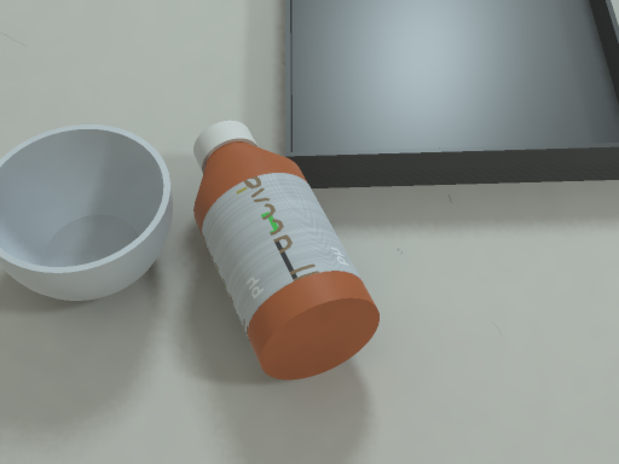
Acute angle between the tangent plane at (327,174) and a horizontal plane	90°
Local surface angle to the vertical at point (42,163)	10°
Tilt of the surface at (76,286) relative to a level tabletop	83°
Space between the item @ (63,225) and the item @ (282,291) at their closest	1cm
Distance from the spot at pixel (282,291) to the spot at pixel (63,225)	15cm
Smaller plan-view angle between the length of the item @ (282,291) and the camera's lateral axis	67°
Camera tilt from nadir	38°
